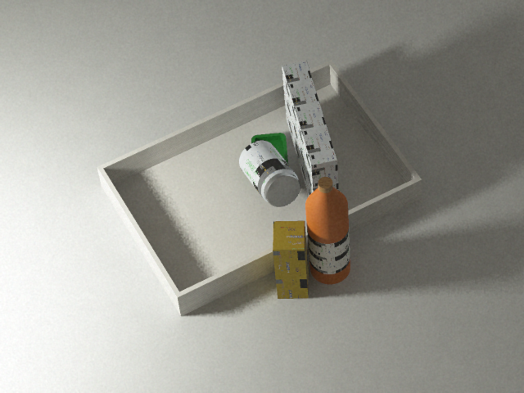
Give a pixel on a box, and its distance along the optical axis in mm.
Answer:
[291, 259], 3666 mm

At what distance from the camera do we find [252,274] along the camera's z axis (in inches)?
149.59

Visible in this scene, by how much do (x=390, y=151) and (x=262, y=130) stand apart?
1.024ft

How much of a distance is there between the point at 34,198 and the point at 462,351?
3.378 ft

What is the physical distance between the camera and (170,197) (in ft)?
12.998

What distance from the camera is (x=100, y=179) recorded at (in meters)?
3.970

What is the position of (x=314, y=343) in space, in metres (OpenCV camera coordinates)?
(0.111, 0.309, 3.719)

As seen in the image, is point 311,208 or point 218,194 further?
point 218,194

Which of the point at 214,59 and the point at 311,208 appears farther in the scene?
the point at 214,59

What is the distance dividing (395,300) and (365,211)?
0.693ft

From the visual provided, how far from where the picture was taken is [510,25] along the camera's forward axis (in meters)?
4.199

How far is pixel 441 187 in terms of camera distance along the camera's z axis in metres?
3.935

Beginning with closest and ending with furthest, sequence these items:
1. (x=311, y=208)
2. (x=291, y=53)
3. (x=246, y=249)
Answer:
(x=311, y=208)
(x=246, y=249)
(x=291, y=53)

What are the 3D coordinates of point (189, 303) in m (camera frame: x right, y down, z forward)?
(-0.154, 0.227, 3.759)

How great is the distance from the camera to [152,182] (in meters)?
3.991

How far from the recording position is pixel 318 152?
12.353 feet

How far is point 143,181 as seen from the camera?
399.4 cm

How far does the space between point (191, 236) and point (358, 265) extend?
375 mm

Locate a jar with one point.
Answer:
(269,173)
